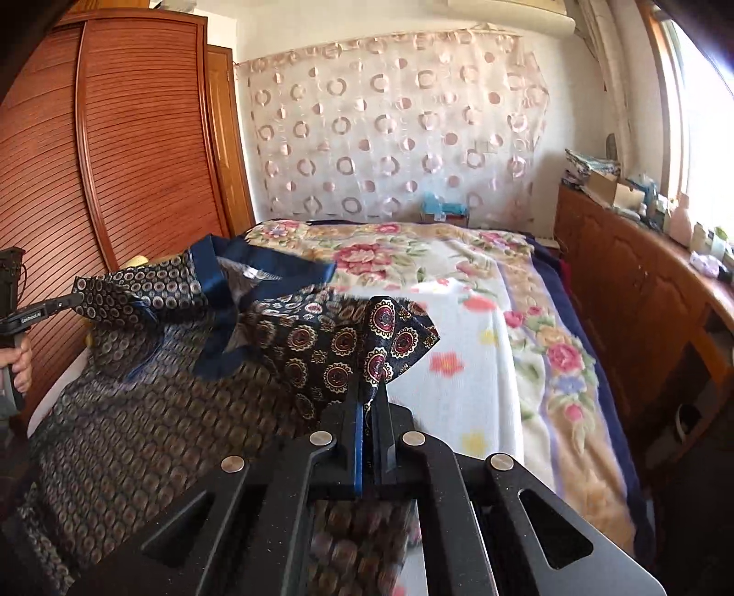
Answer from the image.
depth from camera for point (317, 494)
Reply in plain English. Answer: Its depth is about 6.4 cm.
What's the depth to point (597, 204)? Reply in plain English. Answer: About 106.2 cm from the camera.
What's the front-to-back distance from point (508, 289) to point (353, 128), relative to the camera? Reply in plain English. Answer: 83.8 cm more distance.
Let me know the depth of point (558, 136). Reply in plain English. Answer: It's 130.9 cm away.
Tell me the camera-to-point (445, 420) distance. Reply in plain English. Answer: About 20.1 cm from the camera.
